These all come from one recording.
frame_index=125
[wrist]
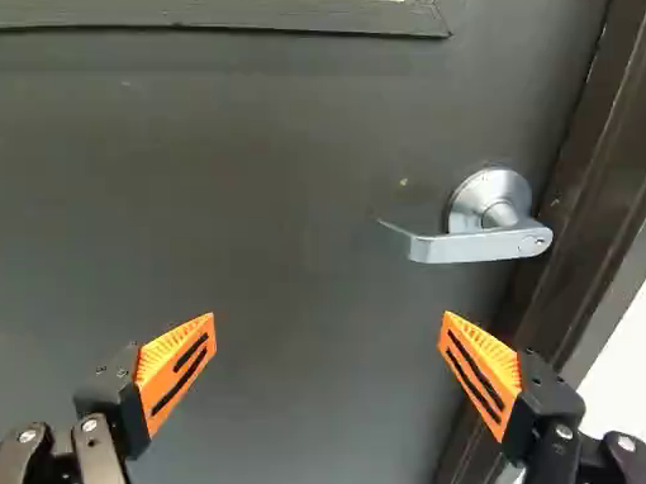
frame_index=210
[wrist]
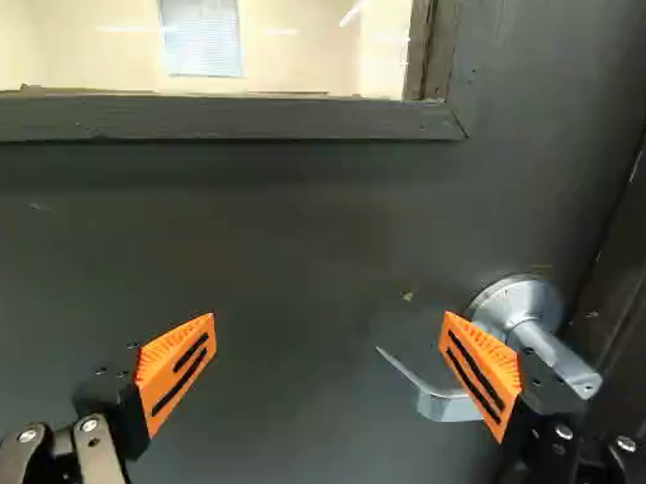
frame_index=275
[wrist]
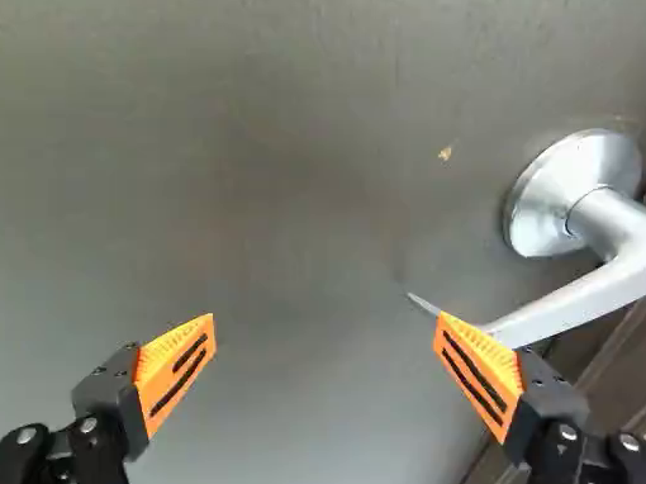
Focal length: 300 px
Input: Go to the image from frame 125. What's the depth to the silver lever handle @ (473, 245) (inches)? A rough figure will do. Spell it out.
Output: ten inches
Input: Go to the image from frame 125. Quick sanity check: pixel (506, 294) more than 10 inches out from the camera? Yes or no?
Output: yes
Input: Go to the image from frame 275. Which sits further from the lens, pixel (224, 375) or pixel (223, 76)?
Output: pixel (224, 375)
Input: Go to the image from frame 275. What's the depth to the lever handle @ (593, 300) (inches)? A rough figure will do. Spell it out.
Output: five inches
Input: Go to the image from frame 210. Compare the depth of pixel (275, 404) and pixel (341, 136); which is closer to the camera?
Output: pixel (341, 136)
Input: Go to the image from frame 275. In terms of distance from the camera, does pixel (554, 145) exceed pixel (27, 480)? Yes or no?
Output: yes
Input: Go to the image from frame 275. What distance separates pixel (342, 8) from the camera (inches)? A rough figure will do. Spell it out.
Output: five inches
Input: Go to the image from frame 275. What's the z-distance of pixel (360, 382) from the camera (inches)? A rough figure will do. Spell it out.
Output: ten inches
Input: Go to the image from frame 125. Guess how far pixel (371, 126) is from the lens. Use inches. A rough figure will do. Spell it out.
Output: ten inches
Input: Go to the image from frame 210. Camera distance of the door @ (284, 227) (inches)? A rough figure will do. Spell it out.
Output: eight inches
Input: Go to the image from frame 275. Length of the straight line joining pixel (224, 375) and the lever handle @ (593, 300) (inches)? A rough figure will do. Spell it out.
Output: nine inches
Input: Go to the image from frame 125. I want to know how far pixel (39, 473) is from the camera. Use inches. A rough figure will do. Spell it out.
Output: four inches
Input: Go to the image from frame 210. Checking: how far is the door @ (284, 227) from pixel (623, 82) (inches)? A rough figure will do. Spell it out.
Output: nine inches
